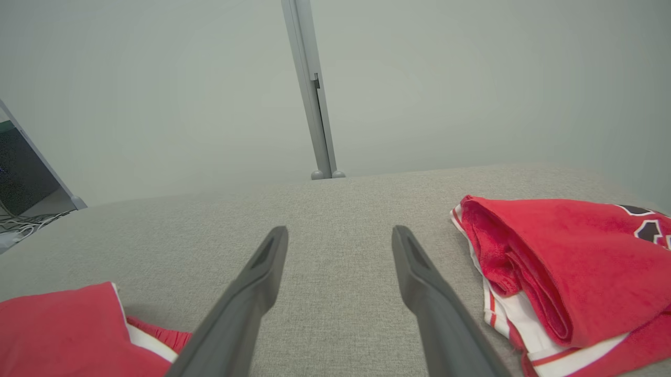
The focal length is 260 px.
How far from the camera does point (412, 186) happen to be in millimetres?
396

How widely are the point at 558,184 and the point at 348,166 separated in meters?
0.498

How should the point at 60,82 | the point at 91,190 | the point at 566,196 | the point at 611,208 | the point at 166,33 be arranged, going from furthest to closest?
the point at 91,190 → the point at 60,82 → the point at 166,33 → the point at 566,196 → the point at 611,208

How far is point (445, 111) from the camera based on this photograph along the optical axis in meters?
0.636

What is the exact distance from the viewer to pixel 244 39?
60.8 centimetres

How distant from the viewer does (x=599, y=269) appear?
0.192 metres

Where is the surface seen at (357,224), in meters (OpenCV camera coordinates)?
(0.029, 0.019, 0.324)

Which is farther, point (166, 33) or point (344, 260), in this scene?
point (166, 33)

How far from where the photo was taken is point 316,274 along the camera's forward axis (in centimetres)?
26.5

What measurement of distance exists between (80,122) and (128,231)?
26.69 inches

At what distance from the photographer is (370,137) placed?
0.700 m

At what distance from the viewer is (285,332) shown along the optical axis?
0.718 feet

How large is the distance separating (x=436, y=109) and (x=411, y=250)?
2.119 ft

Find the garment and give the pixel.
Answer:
(63,330)

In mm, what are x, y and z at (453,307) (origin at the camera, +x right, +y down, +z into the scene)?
(32, 27, 70)

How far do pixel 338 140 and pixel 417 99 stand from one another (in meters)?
0.223

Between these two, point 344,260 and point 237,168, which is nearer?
point 344,260

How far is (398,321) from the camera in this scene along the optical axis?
0.212 meters
